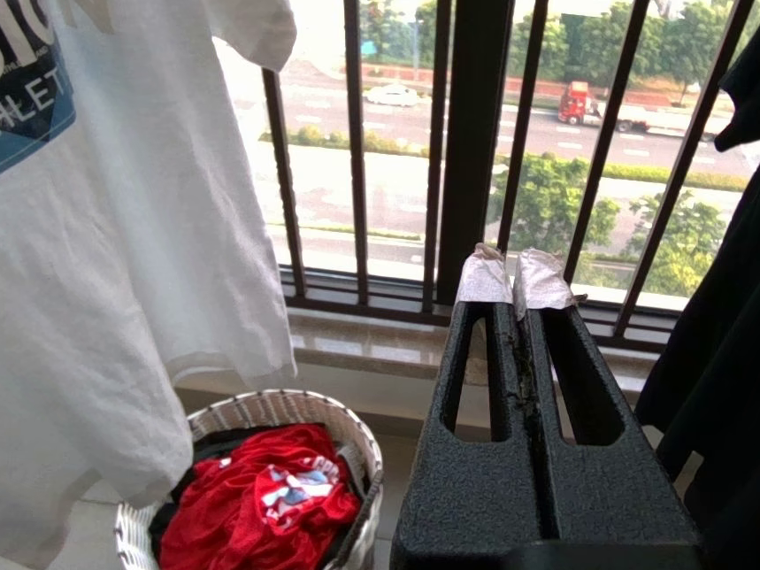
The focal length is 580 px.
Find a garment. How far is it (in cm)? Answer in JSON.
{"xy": [268, 509], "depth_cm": 78.2}
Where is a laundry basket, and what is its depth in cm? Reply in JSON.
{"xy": [319, 404], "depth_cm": 94.2}
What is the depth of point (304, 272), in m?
1.193
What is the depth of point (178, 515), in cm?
75.6
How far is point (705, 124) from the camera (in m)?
0.813
